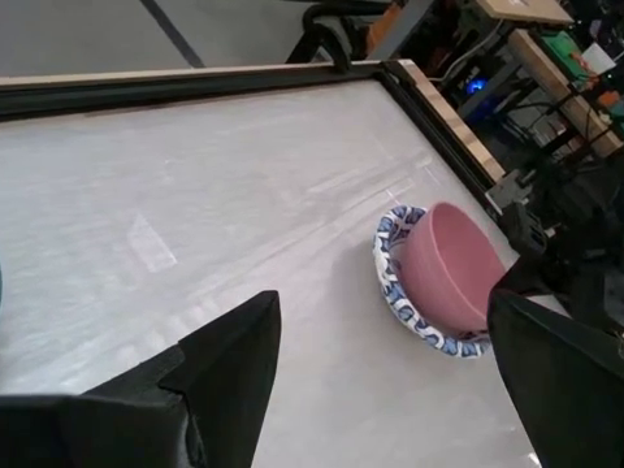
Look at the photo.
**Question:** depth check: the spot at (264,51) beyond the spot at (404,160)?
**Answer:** Yep

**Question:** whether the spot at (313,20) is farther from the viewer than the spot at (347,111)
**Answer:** Yep

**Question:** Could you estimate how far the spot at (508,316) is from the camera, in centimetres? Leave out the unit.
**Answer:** 9.1

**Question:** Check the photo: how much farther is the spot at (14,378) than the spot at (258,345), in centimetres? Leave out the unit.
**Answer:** 18.3

